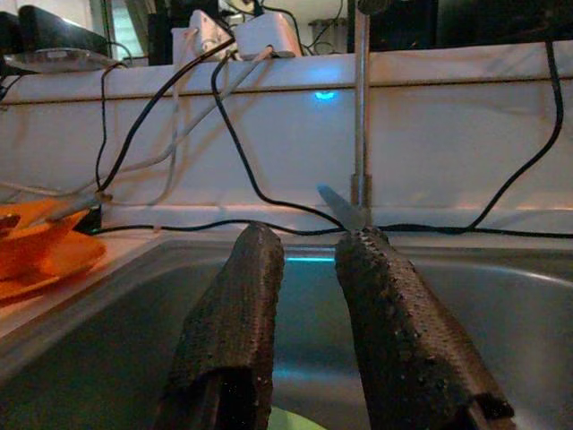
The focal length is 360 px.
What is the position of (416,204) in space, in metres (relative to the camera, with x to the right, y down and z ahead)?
(0.183, -0.009, 0.489)

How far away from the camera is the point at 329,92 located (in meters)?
0.461

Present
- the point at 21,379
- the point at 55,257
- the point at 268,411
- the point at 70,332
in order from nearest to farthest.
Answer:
the point at 268,411, the point at 21,379, the point at 70,332, the point at 55,257

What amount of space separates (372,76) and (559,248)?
0.992ft

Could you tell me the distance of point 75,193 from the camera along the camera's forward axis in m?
0.555

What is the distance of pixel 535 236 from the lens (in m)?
0.451

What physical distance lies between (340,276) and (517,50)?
440 mm

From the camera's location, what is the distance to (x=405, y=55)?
0.426 m

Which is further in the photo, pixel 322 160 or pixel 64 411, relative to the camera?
pixel 322 160

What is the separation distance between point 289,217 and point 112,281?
0.237 meters

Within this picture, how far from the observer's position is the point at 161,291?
0.396m

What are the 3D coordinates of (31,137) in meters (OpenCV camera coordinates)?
(-0.391, -0.115, 0.555)

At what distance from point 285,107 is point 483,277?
31.5cm

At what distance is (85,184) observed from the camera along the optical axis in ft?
1.796

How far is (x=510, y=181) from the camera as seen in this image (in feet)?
1.367

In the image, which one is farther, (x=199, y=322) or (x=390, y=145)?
(x=390, y=145)

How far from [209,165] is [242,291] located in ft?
1.518

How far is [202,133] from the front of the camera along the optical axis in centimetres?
49.8

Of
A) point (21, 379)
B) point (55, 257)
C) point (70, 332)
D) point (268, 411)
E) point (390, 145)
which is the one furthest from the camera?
point (390, 145)

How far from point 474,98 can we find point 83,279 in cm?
50.1

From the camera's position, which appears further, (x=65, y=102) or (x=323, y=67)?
(x=65, y=102)

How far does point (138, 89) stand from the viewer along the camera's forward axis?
0.500 metres

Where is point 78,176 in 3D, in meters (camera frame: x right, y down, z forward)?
(-0.317, -0.054, 0.552)
